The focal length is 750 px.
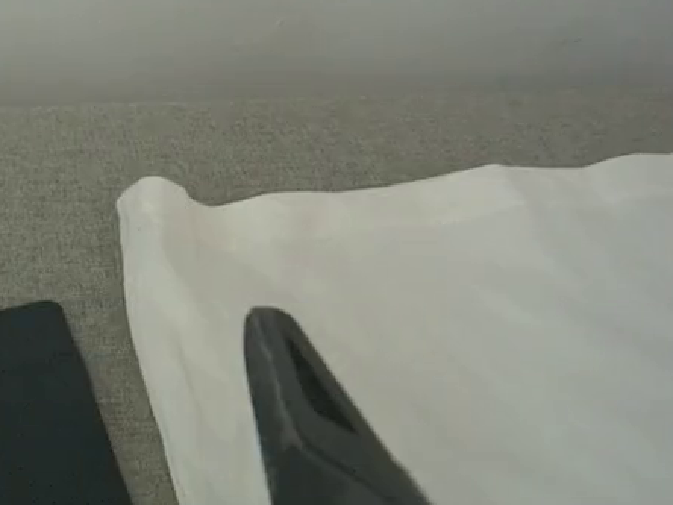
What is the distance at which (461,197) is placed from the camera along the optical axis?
0.296 m

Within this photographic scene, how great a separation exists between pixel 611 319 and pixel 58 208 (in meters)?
0.187

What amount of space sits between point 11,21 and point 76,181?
12.4 centimetres

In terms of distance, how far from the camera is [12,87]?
0.359m

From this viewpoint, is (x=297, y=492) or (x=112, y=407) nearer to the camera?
(x=297, y=492)

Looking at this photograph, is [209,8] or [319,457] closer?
[319,457]

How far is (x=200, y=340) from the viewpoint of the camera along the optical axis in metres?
0.224

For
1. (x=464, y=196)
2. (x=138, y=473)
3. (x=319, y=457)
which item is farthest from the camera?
(x=464, y=196)

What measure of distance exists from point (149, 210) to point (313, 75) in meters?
0.182

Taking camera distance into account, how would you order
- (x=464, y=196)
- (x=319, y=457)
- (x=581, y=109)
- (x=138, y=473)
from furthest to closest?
1. (x=581, y=109)
2. (x=464, y=196)
3. (x=138, y=473)
4. (x=319, y=457)

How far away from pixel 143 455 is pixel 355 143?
0.156 meters

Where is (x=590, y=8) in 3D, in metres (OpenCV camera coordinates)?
(0.121, -0.120, 0.403)

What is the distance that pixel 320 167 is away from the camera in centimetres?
28.9

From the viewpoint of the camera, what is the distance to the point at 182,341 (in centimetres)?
22.2

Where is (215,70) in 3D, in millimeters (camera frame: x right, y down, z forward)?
(-61, -95, 384)

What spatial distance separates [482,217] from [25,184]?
6.52 inches

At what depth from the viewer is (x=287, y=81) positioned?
1.320ft

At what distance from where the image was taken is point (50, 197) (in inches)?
9.68

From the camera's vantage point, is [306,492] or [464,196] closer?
[306,492]

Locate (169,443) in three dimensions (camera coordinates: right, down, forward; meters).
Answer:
(-0.045, 0.053, 0.202)

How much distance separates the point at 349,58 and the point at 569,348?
19.9 centimetres

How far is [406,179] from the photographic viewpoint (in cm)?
29.7

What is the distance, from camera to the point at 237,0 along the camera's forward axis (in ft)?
1.140
